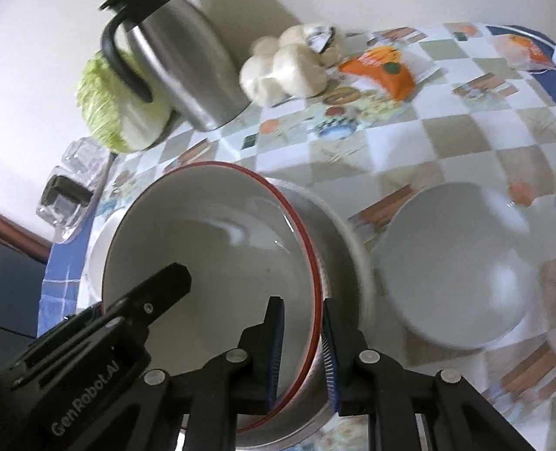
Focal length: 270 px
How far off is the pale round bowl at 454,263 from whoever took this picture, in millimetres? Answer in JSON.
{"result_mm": 171}
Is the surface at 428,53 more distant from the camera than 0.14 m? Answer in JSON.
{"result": true}
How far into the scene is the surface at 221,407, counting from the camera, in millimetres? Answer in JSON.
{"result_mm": 56}
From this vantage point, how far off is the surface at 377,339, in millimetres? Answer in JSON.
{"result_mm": 189}
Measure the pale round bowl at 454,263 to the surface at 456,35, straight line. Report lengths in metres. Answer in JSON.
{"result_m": 0.401}
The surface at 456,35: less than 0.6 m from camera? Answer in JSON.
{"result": true}
